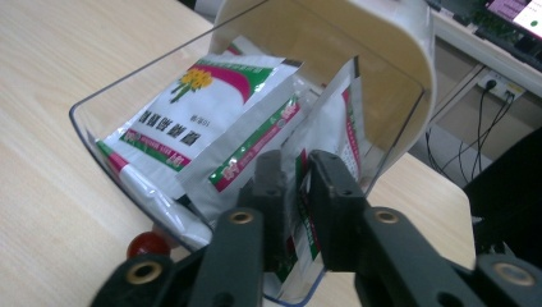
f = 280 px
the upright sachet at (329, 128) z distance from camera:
10.4 cm.
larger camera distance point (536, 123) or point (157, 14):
Point (536, 123).
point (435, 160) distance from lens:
162.1 cm.
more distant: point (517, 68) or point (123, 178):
Point (517, 68).
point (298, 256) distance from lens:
9.2 cm.
